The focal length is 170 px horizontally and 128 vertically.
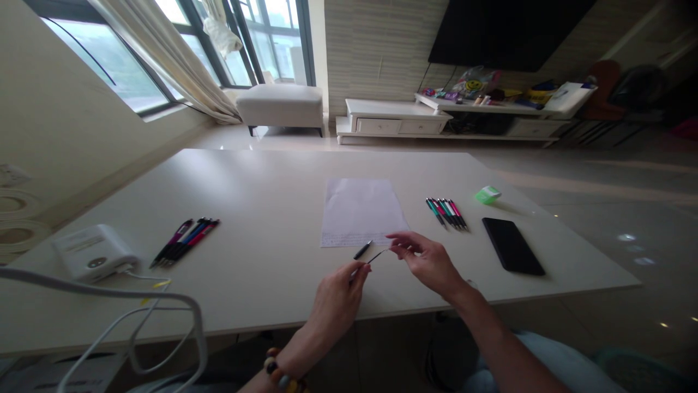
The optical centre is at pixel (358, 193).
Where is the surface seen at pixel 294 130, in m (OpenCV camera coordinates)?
(-0.604, -0.798, 1.639)

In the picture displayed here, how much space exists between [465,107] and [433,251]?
185.7cm

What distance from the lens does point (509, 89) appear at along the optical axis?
5.281 ft

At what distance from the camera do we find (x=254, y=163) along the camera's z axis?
168.8 centimetres

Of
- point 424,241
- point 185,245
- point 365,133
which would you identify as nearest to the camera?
point 424,241

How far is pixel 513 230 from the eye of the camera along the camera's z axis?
43.6 cm

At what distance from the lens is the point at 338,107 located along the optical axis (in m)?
1.769

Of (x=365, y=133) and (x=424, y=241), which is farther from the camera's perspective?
(x=365, y=133)

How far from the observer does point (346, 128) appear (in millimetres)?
1570

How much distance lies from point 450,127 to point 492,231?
5.791 ft

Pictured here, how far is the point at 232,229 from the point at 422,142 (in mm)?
1967

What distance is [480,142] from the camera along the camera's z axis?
5.703ft

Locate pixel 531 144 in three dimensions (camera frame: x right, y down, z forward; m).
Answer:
(2.026, -0.754, 2.011)

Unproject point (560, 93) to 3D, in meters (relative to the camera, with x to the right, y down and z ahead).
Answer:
(1.750, -1.146, 1.483)

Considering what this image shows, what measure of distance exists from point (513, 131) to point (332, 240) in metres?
2.319

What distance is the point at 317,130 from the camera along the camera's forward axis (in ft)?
5.396

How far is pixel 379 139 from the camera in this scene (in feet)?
5.792

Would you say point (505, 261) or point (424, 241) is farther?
point (505, 261)

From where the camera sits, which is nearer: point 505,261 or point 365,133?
point 505,261

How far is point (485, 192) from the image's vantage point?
0.506 metres

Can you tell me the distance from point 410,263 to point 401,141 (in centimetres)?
175.0

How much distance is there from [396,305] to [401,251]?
0.432 ft

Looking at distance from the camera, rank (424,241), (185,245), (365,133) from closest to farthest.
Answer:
(424,241) → (185,245) → (365,133)
